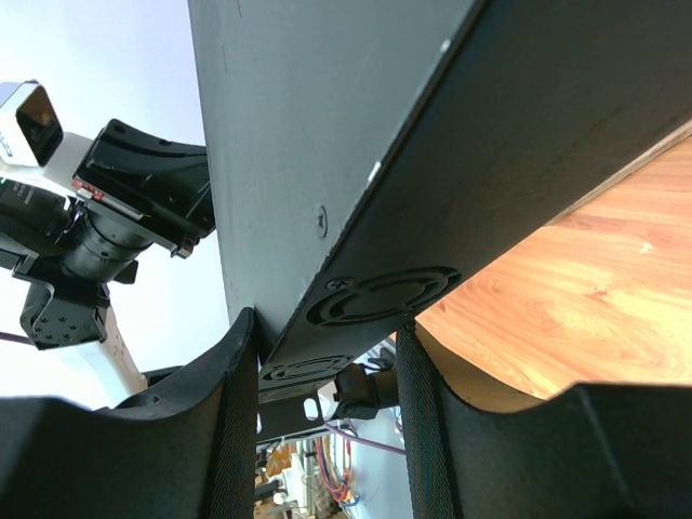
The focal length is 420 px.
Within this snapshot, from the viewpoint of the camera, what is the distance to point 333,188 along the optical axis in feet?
0.211

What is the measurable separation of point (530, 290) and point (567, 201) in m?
0.409

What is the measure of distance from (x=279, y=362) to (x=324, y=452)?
1.225 m

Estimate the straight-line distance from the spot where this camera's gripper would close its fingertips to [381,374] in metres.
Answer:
0.603

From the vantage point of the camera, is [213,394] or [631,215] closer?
[213,394]

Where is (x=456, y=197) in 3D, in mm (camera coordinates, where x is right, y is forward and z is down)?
(17, 61, -9)

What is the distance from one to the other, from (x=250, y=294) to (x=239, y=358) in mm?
53

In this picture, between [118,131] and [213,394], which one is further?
[118,131]

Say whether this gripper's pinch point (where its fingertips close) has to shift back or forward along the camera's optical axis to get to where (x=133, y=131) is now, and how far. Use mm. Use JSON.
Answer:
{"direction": "forward", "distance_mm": 163}

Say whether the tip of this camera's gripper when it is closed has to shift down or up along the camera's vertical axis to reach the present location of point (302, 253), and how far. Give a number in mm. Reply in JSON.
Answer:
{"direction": "up", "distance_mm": 21}

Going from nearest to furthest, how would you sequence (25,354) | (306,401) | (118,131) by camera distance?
(306,401) < (118,131) < (25,354)

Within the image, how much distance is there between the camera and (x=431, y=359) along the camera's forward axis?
9.4 cm

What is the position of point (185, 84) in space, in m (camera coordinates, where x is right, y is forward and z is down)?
(-0.302, 0.806, -0.335)

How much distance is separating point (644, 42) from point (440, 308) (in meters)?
0.595

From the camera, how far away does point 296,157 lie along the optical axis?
0.080 m

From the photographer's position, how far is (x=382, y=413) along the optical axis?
836mm

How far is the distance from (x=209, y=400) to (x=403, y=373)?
46 mm

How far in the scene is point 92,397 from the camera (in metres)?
0.474

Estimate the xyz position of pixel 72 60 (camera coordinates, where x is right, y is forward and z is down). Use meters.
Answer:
(-0.479, 0.739, -0.353)

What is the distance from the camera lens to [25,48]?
714 millimetres

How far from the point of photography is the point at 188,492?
57 millimetres

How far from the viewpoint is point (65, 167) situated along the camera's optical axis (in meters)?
0.286

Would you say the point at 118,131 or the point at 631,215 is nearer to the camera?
the point at 118,131

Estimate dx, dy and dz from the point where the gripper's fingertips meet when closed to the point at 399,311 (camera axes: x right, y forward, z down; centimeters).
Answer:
(1.7, -3.7, -0.6)

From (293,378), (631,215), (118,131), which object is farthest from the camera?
(631,215)

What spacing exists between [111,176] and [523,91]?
1.002 ft

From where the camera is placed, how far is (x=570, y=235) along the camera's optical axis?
1.276 feet
